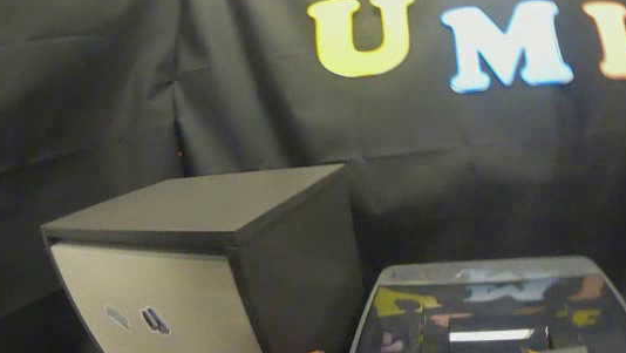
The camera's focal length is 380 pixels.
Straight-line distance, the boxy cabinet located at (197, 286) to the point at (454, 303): 0.365 m.
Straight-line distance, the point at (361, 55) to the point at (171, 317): 1.005 m.
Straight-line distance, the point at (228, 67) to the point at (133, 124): 0.363 m.
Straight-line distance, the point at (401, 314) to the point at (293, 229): 0.233 m.
